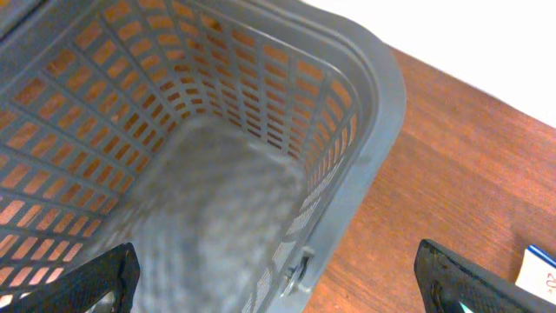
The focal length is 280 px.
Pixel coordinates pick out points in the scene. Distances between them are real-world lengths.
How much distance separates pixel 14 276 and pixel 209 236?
21.5 cm

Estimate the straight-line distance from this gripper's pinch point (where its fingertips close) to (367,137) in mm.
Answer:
107

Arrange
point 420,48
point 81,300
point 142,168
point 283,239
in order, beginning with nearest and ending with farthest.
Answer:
point 81,300, point 283,239, point 142,168, point 420,48

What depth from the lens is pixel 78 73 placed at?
0.935 feet

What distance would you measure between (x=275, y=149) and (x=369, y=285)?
241 mm

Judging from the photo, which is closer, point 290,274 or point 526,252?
point 290,274

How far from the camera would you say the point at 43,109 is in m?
0.270

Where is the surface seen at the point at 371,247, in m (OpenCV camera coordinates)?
(0.137, 0.134, 0.418)

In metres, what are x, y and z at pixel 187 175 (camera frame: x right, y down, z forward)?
(-0.143, 0.028, 0.438)

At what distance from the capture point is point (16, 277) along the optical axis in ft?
1.059

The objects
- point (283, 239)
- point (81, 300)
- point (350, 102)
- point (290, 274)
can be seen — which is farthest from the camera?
point (283, 239)

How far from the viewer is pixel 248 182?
16.99 inches

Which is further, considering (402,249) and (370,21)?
(370,21)

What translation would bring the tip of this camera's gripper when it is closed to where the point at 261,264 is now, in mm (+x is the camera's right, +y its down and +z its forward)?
(-23, 115, 295)

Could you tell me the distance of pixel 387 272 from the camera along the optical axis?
405 millimetres

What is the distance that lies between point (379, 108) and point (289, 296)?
12.6 cm

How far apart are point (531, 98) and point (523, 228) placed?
0.218 metres

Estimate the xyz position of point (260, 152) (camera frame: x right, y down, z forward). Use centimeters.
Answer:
(-3.1, -0.7, 44.7)

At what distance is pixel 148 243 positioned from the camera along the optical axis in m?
0.404

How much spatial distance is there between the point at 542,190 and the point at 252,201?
17.90 inches

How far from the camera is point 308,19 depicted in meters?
0.221

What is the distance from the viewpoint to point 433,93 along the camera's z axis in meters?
0.505

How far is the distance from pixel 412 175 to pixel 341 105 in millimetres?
273

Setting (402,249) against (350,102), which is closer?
(350,102)

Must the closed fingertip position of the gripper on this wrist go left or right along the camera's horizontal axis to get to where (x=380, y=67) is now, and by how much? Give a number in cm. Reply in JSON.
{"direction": "right", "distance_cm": 7.1}

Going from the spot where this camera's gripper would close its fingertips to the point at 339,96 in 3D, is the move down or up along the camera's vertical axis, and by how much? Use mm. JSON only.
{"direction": "up", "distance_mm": 86}

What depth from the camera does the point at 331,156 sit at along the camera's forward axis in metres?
0.279
